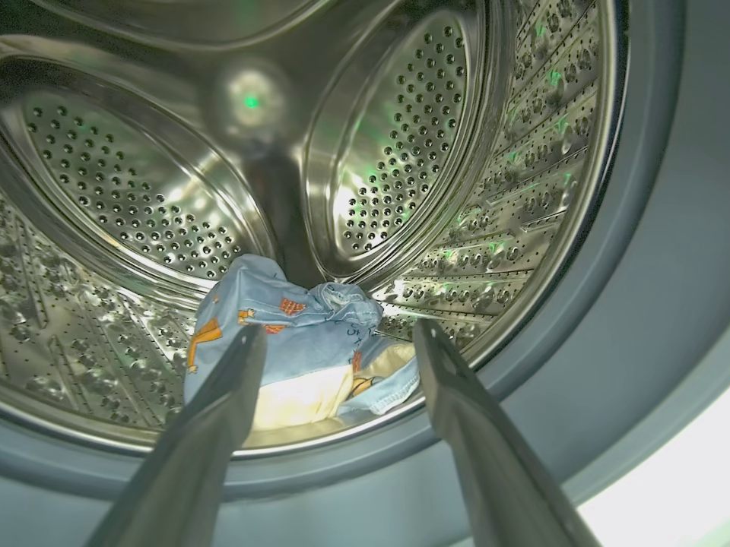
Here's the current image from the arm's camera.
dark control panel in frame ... N
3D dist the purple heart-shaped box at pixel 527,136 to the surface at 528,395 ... purple heart-shaped box not visible
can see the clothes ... Y
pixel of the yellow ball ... not in frame
